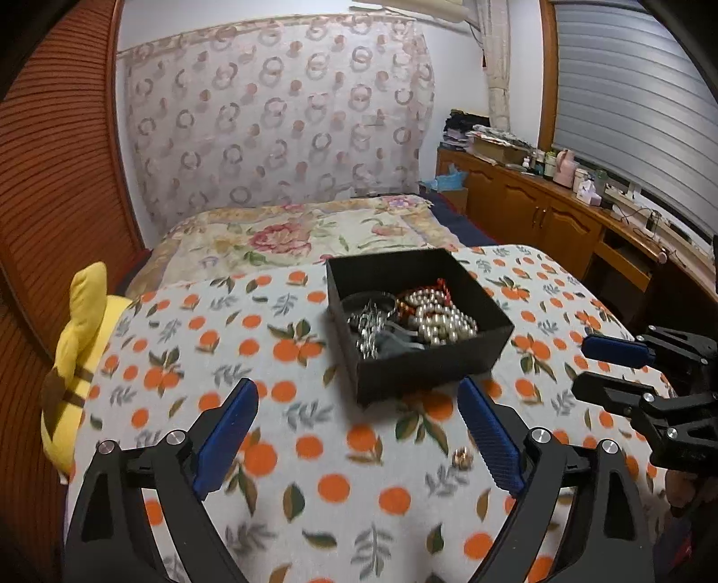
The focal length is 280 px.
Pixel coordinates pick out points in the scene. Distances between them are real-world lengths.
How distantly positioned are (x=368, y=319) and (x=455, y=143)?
2.20m

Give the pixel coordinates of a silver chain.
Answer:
(368, 329)

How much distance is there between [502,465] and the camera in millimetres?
68

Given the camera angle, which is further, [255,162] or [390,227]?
[255,162]

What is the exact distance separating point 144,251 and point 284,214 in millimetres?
701

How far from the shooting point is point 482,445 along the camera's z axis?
8.6 cm

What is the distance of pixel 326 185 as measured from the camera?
1971 millimetres

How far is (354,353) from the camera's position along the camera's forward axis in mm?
178

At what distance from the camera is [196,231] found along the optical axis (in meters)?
1.03

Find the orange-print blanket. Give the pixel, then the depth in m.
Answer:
(188,358), 0.229 m

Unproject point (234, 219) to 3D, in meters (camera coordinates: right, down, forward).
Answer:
(-0.596, -0.412, 1.187)

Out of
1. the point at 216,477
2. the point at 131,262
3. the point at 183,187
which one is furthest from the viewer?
the point at 183,187

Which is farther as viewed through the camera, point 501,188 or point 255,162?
point 255,162

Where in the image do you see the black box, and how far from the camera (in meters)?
[417, 332], 0.240 meters

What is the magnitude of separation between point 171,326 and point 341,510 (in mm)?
258

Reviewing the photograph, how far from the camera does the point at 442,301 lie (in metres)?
0.27

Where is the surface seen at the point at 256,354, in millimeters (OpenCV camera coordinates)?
(-94, 45, 239)

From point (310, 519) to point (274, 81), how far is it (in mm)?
2147

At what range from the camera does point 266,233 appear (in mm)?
1103

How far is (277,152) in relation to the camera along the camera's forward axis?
1702 millimetres
